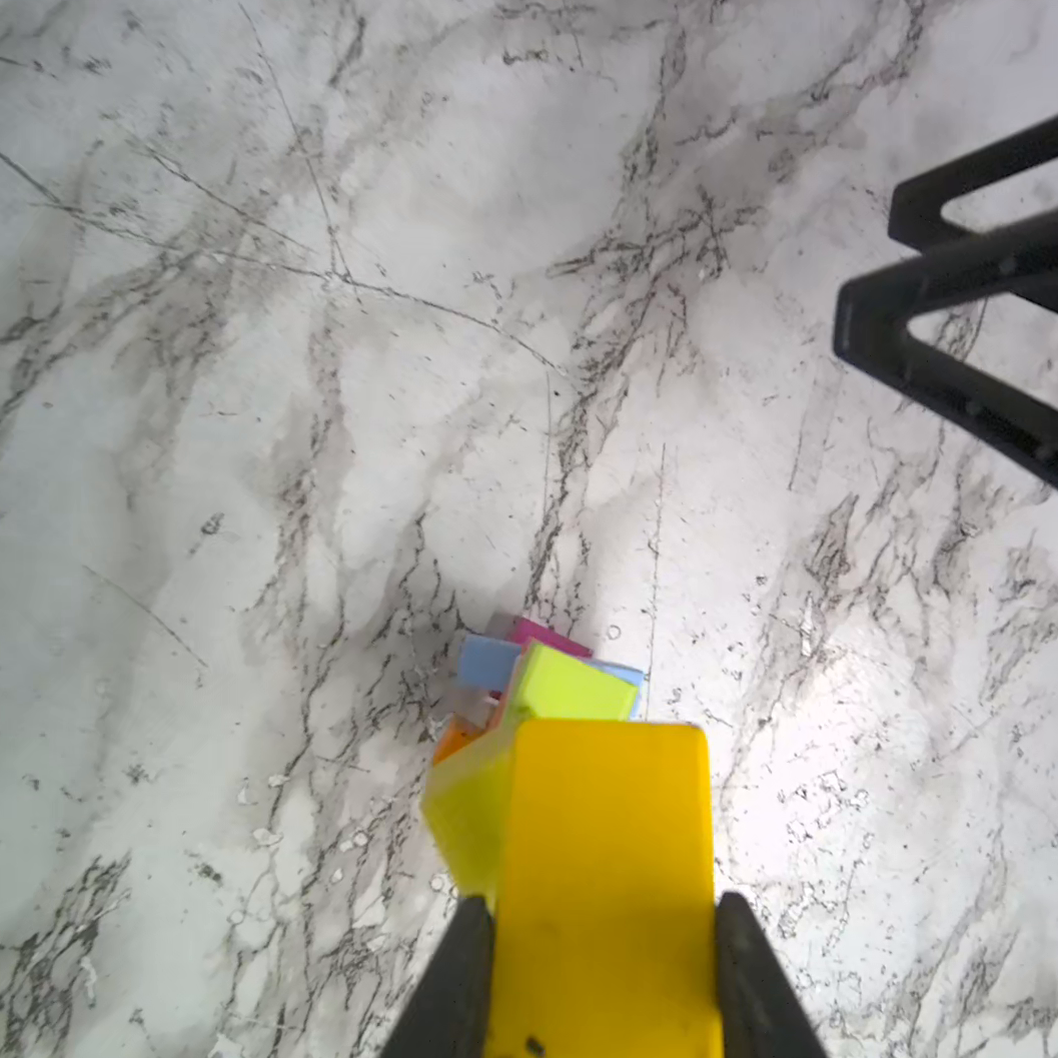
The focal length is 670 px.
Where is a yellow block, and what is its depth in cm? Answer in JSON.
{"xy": [605, 910], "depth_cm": 8.9}
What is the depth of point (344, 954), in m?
0.243
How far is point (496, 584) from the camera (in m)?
0.261
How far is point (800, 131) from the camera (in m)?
0.296
